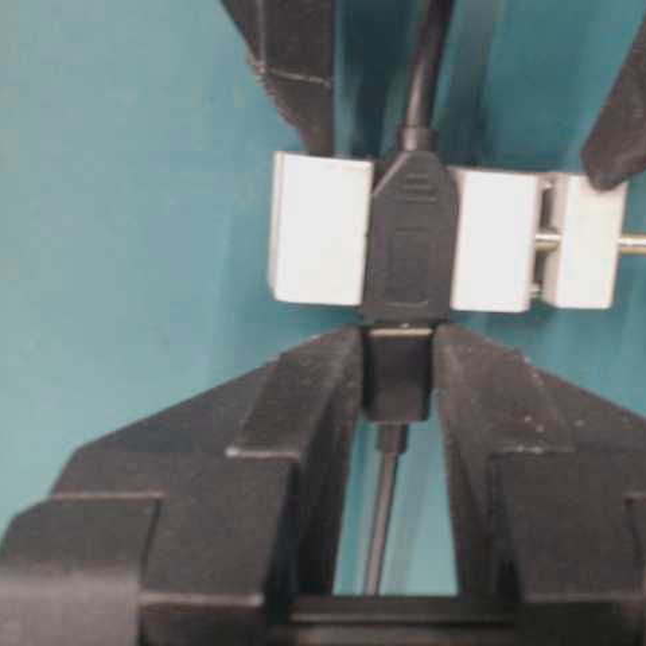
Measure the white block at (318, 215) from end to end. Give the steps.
Actual size ≈ 2.6 cm
Edge pixels: (311, 304), (324, 157)
Apparent size = √((324 - 311)² + (304 - 157)²) = 148 px
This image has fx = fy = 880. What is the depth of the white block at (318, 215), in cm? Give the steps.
Depth = focal length · actual size / apparent size = 880 · 2.6 / 148 = 15.5 cm
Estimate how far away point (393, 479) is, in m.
0.177
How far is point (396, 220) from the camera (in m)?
0.161
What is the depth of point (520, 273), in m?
0.148
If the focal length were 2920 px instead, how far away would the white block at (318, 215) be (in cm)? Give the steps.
Depth = focal length · actual size / apparent size = 2920 · 2.6 / 148 = 51.3 cm
